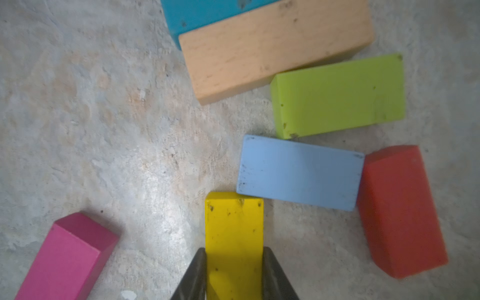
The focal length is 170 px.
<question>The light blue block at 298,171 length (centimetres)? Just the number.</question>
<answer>6.0</answer>
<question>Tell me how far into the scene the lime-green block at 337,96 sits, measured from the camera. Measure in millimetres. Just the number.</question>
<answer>82</answer>
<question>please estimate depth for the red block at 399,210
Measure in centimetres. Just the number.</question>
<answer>8.5</answer>
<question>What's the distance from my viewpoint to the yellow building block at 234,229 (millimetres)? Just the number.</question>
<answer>83</answer>
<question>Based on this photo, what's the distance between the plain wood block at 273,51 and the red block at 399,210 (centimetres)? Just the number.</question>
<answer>9.7</answer>
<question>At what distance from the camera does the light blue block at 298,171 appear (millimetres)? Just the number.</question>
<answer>84</answer>
